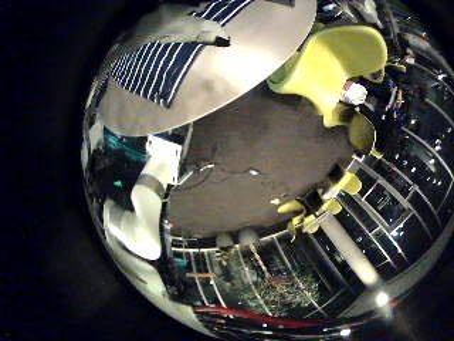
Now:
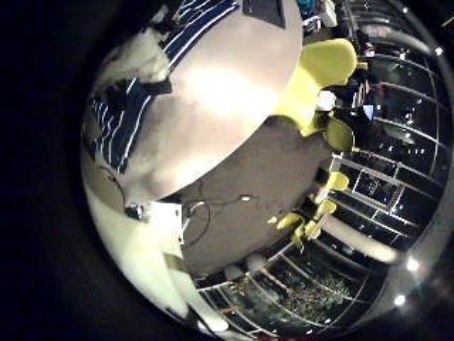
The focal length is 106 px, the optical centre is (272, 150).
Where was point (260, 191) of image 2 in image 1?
[270, 169]
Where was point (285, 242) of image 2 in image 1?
[282, 227]
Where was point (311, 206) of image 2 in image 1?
[316, 200]
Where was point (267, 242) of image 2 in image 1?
[264, 221]
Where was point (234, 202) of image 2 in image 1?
[242, 173]
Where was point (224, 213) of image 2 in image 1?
[230, 182]
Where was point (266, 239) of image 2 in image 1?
[264, 218]
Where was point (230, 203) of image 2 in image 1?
[238, 174]
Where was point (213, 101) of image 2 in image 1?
[215, 63]
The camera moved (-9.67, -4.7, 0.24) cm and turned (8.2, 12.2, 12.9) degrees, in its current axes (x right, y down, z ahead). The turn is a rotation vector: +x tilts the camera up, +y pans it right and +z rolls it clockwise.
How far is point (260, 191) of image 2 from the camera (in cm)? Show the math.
Same point in image 1: (270, 169)
Lens distortion: small
Corrected for the turn = (270, 169) rotated by (-8.2, -12.2, -12.9) degrees = (253, 188)
Disparity in x = 253 - 260 = -7 px, too small to triangulate
Depth by eye ≈ 141.6 cm
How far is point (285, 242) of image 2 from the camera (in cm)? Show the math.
Same point in image 1: (282, 227)
Lens distortion: too large to triangulate
Depth by eye ≈ 284.1 cm
